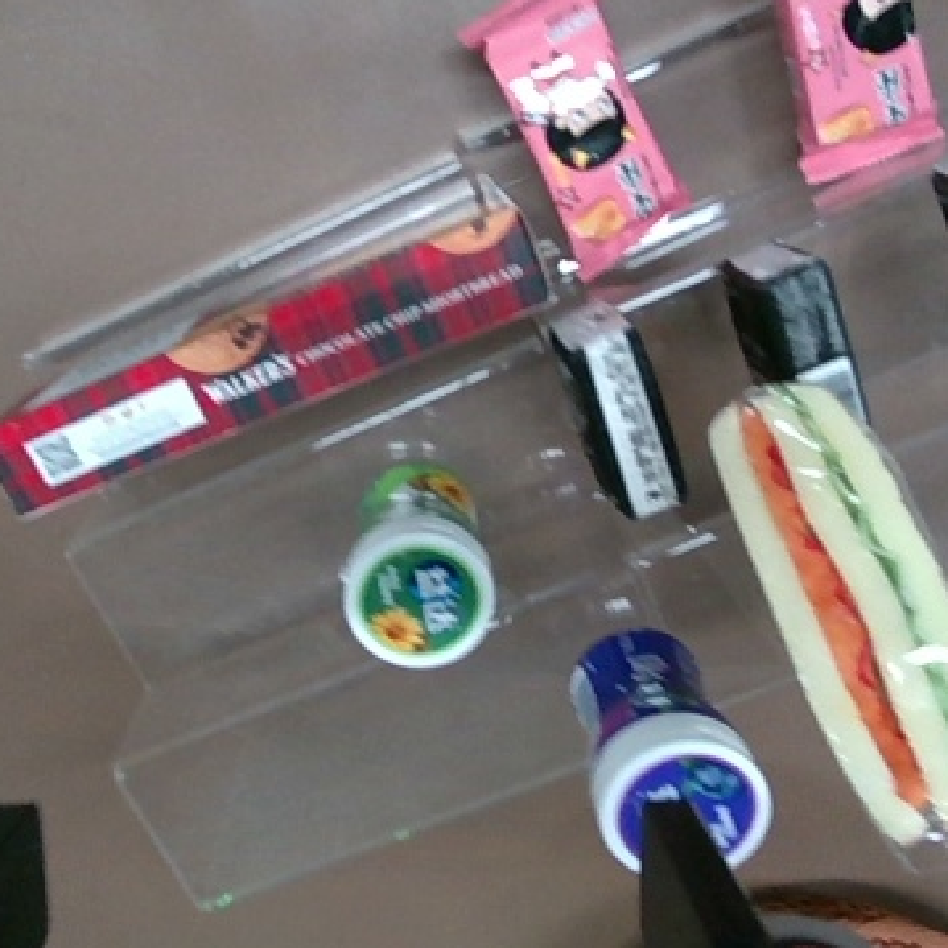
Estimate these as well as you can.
If a tracker's offset is estimated x minus true x (rightward positive), and it put the estimate on the blue-lidded cup at pixel (674, 751) when the truth was the green-lidded cup at pixel (423, 574), is the offset positive or negative?
(a) positive
(b) negative
a
Once the picture is given a quarter turn to the left, is the green-lidded cup at pixel (423, 574) positioned higher or lower than the blue-lidded cup at pixel (674, 751)?
(a) higher
(b) lower
b
